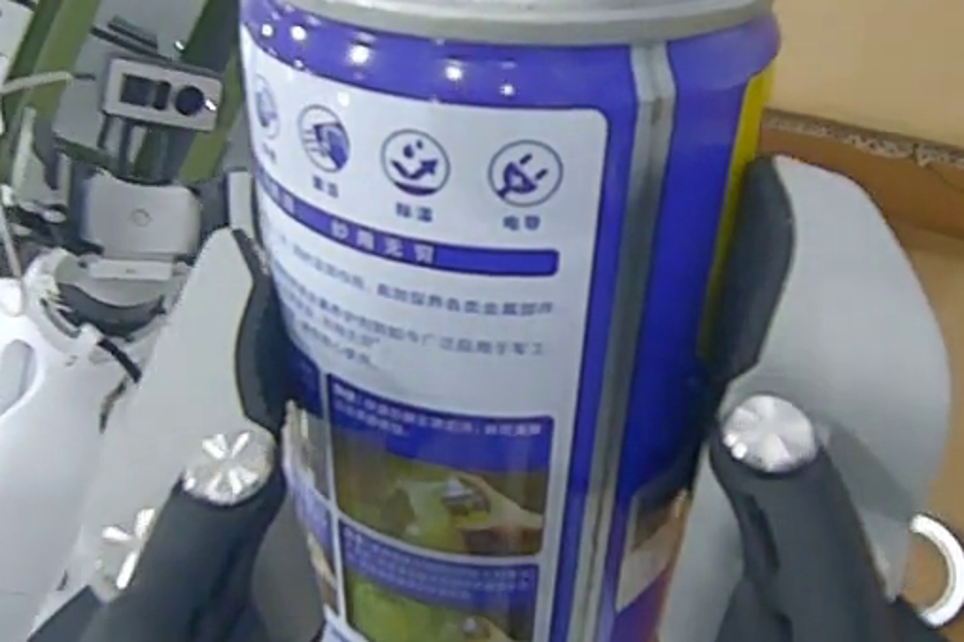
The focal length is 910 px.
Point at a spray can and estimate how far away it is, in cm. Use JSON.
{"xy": [513, 44], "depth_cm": 8.6}
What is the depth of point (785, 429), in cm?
8.1
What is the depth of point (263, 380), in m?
0.107
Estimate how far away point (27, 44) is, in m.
1.732
